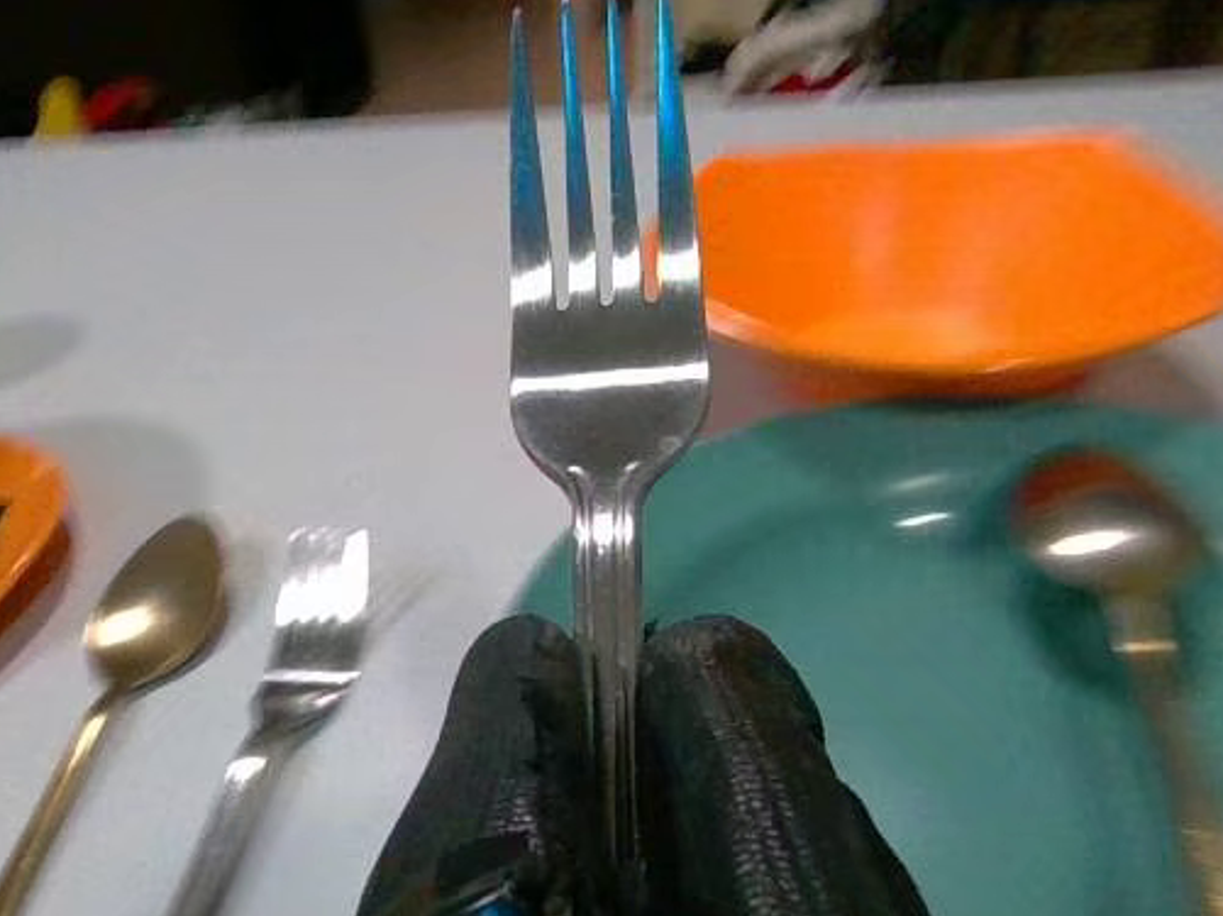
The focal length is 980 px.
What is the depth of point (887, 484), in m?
0.271
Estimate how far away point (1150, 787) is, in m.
0.205
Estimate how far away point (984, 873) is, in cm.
19.7
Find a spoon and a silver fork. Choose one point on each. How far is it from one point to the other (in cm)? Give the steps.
Spoon: at (155, 619), depth ≈ 27.8 cm
Silver fork: at (611, 370), depth ≈ 11.9 cm
Gap in the image plane ≈ 12.3 cm
Depth gap = 27.8 − 11.9 = 15.9 cm
Total distance = √(gap in the image plane² + depth gap²) = √(12.3² + 15.9²) = 20.1 cm
